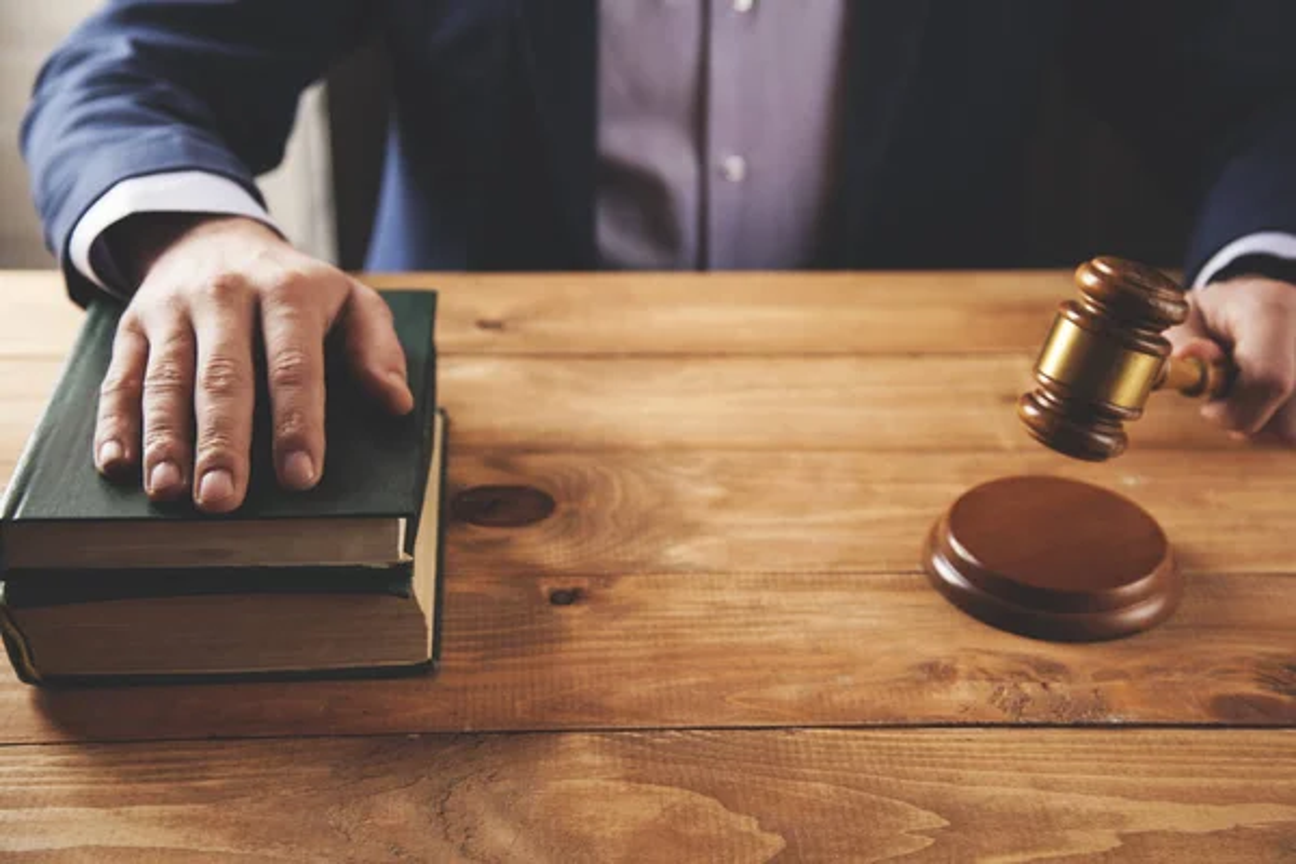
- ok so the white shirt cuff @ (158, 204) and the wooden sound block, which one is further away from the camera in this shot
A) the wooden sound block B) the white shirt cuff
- B)
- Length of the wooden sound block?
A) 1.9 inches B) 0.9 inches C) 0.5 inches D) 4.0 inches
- D)
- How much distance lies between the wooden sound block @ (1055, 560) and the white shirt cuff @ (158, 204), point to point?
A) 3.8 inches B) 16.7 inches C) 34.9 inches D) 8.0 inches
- B)
